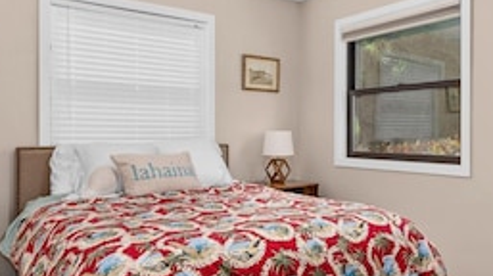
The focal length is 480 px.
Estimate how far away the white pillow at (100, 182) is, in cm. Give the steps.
Opposite edges: (79, 190), (121, 190)
True size ≈ 26.7 cm
Apparent size = 121 - 79 = 42 px
Distance = focal length · true size / apparent size = 480 · 26.7 / 42 = 305.1 cm
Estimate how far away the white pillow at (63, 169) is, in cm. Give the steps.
Opposite edges: (65, 143), (65, 195)
True size ≈ 35.1 cm
Apparent size = 195 - 143 = 52 px
Distance = focal length · true size / apparent size = 480 · 35.1 / 52 = 324.0 cm
